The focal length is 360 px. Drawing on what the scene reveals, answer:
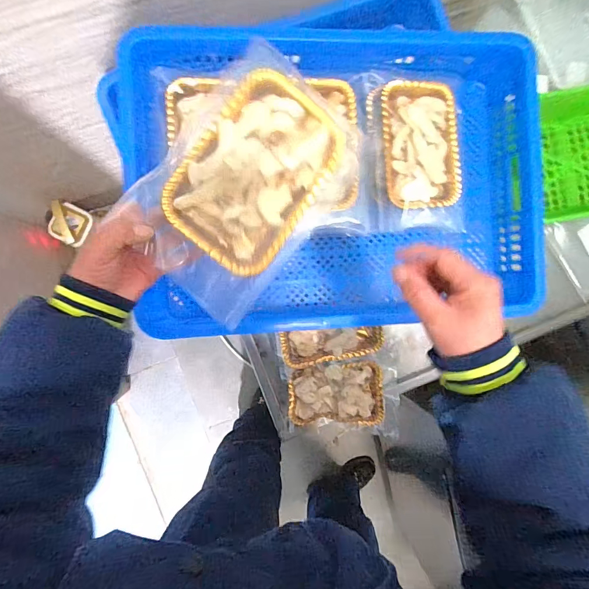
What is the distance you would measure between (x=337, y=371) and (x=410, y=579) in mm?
880

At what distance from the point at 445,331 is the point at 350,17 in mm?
547

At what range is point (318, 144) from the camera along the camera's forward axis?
14.95 inches

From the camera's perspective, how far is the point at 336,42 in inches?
21.46

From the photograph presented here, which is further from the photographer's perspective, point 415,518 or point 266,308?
point 415,518

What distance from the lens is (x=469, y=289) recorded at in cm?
28.3

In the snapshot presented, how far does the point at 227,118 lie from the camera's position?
34.6 cm

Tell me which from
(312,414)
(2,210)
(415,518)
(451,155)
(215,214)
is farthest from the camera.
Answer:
(415,518)

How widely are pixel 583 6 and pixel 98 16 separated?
2.778 ft

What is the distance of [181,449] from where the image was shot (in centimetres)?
116.4

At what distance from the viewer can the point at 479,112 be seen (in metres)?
0.571

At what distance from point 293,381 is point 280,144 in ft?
1.509

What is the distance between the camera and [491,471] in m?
0.281

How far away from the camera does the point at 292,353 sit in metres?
0.653

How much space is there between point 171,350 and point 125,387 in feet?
0.618

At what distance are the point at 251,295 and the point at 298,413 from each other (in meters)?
0.259

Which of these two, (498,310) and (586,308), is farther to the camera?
(586,308)

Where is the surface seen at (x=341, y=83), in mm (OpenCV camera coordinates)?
(69, -310, 533)

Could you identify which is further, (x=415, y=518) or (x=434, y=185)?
(x=415, y=518)

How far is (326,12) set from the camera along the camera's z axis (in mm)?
563

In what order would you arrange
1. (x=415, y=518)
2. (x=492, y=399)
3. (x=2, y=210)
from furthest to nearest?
(x=415, y=518) > (x=2, y=210) > (x=492, y=399)

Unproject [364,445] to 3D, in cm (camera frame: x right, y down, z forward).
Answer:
(23.2, 50.3, 120.5)

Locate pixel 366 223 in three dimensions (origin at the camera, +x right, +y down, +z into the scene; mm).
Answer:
(111, -110, 560)
